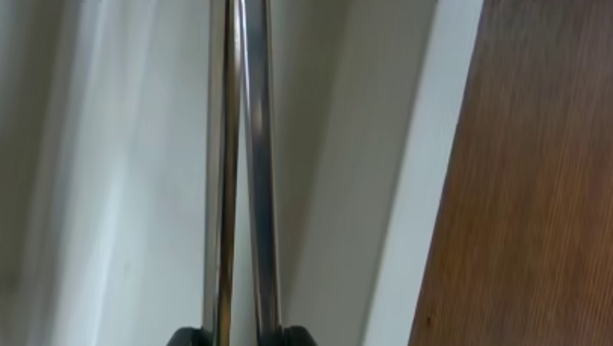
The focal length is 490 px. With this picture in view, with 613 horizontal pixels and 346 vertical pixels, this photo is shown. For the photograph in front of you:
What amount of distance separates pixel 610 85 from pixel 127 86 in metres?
0.215

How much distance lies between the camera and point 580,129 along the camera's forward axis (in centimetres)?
24.0

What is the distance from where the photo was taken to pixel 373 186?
0.166 meters

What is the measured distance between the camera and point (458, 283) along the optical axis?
227 mm

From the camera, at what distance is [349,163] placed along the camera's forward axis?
179mm

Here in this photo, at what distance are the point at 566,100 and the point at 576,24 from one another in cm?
3.3

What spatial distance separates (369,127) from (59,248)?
118mm

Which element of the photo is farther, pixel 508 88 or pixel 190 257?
pixel 508 88

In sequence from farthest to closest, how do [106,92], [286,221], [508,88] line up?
[508,88] → [286,221] → [106,92]

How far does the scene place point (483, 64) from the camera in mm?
220

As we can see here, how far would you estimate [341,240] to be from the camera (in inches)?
6.87

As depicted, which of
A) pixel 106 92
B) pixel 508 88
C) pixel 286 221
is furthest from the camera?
pixel 508 88

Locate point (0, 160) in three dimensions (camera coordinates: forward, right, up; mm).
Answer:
(159, -107, 4)

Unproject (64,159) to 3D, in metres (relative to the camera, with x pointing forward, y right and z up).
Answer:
(0.165, -0.086, 0.005)

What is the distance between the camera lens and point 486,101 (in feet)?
0.730

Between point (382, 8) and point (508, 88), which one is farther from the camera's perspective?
point (508, 88)

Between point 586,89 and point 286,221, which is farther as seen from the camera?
point 586,89

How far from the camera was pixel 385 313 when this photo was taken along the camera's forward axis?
0.158 metres

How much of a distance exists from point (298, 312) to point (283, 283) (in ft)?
0.041

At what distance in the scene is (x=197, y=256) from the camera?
18.3 centimetres

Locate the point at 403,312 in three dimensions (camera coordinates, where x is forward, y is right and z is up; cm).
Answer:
(16.0, 3.0, -4.4)

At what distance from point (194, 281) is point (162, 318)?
19 mm

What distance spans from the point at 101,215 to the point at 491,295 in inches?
6.86
